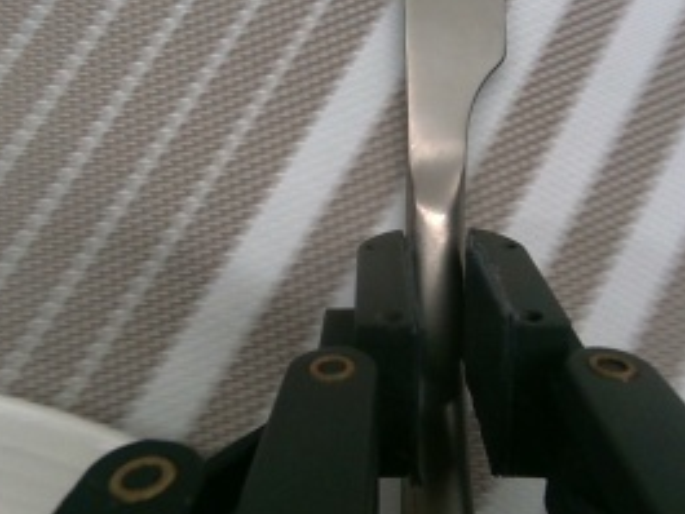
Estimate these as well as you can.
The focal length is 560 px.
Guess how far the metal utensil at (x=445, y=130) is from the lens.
The camera sees the metal utensil at (x=445, y=130) at a depth of 3.7 inches.
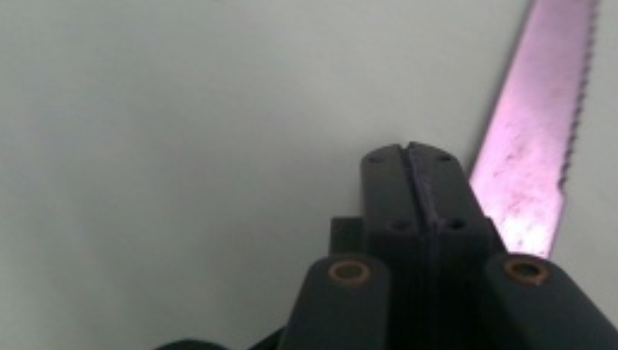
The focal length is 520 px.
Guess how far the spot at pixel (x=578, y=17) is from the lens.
The camera sees the spot at pixel (x=578, y=17) at a depth of 4.2 inches.
